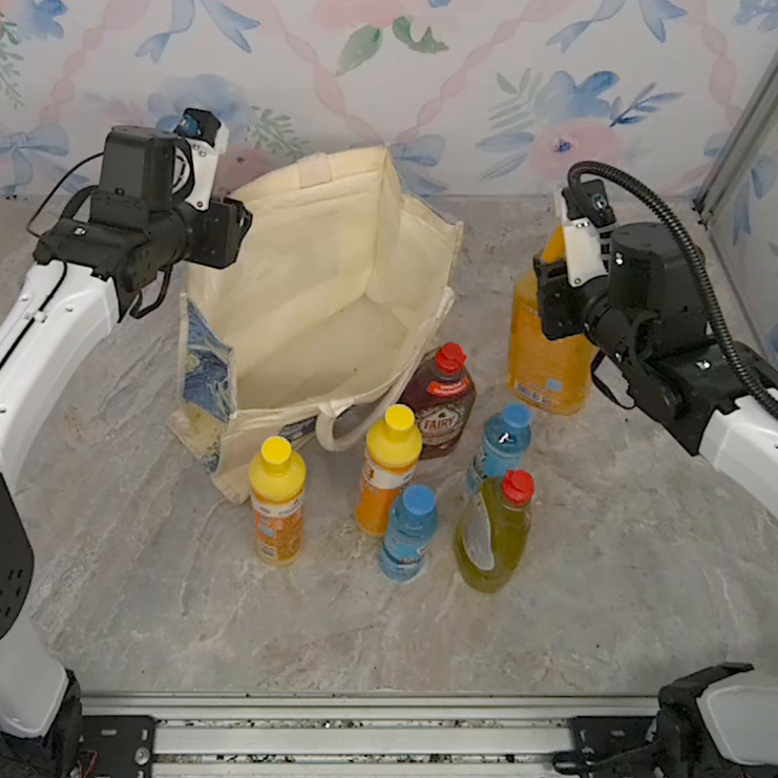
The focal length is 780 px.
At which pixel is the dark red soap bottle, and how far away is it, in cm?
(441, 403), 87.2 cm
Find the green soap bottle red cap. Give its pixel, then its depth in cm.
(492, 533), 78.2 cm
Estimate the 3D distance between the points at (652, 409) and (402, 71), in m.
0.648
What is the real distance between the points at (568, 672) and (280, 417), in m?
0.407
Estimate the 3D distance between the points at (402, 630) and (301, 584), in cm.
11.8
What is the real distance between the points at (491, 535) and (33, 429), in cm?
48.1
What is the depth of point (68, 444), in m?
0.973
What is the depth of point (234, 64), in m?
1.078
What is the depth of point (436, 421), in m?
0.893
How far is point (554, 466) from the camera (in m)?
0.963
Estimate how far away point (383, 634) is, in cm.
83.6
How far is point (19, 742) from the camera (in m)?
0.639
